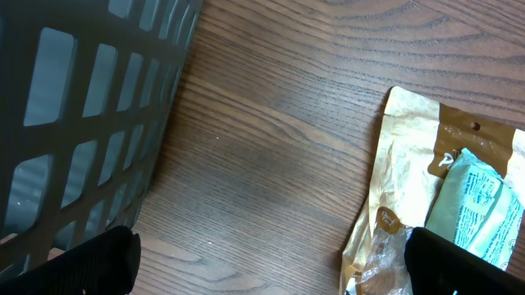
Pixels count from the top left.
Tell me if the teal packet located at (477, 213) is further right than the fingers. Yes.
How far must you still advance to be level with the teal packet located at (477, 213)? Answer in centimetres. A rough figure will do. 8
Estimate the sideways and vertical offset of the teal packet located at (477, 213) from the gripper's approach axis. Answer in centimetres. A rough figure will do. right 16, down 6
